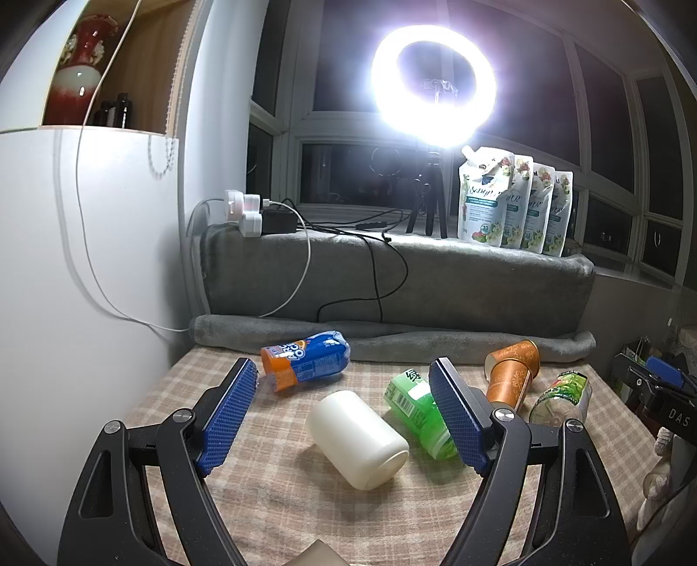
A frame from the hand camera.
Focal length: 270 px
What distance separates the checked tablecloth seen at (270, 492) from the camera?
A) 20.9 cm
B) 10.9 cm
A)
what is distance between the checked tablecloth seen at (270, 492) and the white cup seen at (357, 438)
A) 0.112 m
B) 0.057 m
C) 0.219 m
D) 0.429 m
A)
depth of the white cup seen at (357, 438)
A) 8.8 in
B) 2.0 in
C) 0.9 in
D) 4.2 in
A)
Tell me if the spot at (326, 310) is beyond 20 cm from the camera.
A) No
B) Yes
B)
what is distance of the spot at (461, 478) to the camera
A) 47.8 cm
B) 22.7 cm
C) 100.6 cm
B)
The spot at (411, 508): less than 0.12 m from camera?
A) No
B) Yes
A)
